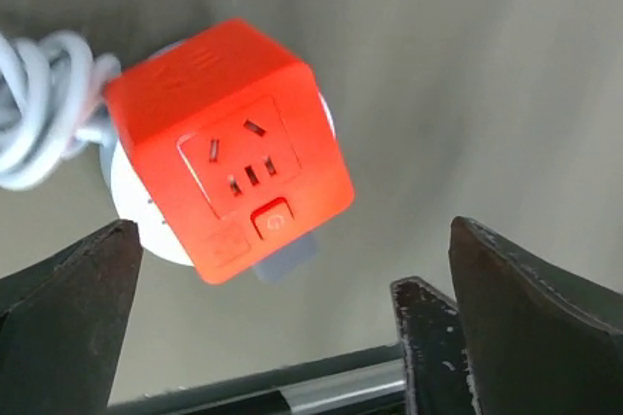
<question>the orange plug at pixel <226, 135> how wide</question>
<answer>roughly 5.8 cm</answer>
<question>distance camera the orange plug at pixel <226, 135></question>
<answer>Close to 16.3 cm.</answer>
